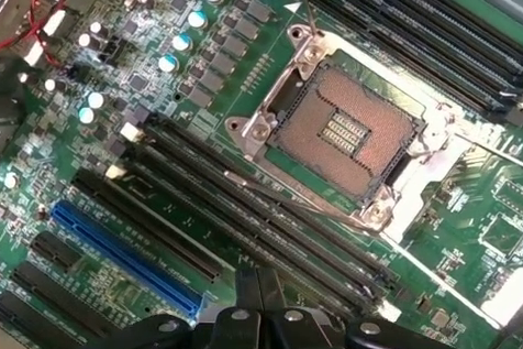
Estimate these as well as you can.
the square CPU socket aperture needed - 2.3 in.
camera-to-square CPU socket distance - 8.6 in.
